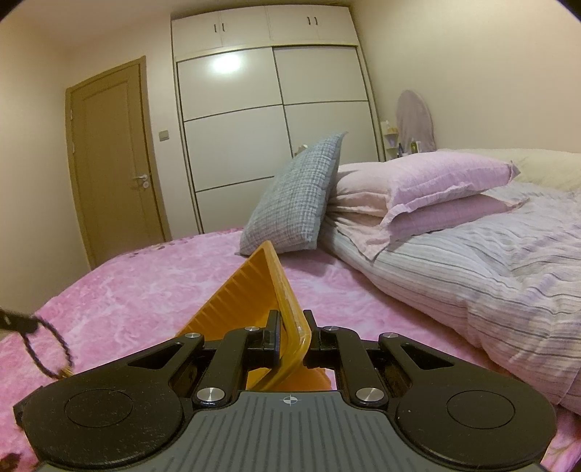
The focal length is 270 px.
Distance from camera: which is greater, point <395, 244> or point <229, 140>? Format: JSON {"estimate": "point <229, 140>"}
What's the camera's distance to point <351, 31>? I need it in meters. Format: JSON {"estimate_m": 2.03}
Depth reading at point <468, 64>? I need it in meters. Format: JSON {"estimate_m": 1.08}
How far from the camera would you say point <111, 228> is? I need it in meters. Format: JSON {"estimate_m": 2.03}
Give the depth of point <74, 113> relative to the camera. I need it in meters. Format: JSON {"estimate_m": 1.70}
